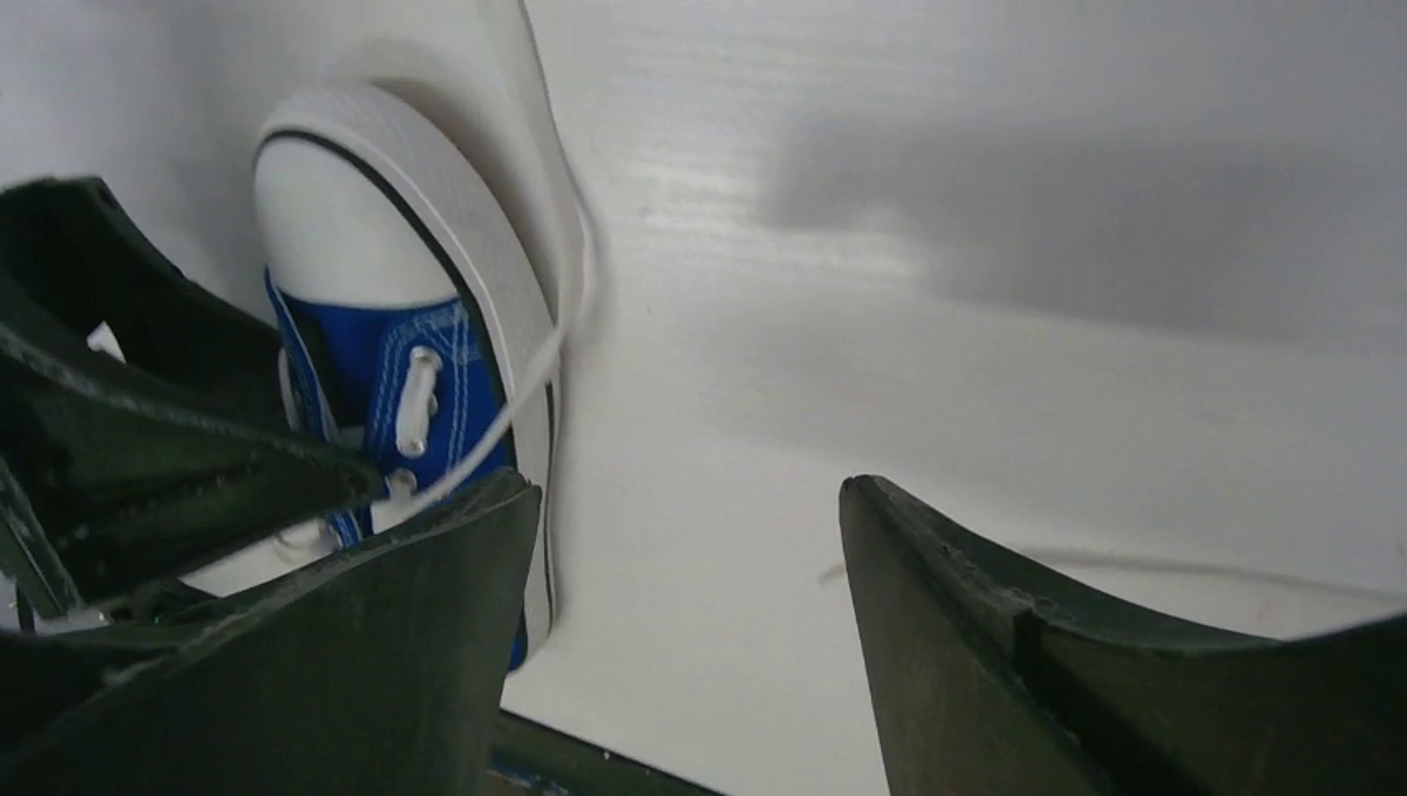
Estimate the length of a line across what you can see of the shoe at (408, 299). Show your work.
True size ≈ 12.0 cm
Opposite edges: (373, 88), (439, 484)
Size in pixels = √((439 - 373)² + (484 - 88)²) = 401 px
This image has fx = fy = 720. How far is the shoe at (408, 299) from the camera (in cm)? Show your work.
Depth = focal length × true size / size in pixels = 720 × 12.0 / 401 = 21.5 cm
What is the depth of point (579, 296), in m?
0.228
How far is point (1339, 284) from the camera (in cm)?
15.2
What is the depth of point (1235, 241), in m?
0.155
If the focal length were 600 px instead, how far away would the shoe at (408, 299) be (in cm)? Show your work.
Depth = focal length × true size / size in pixels = 600 × 12.0 / 401 = 18.0 cm
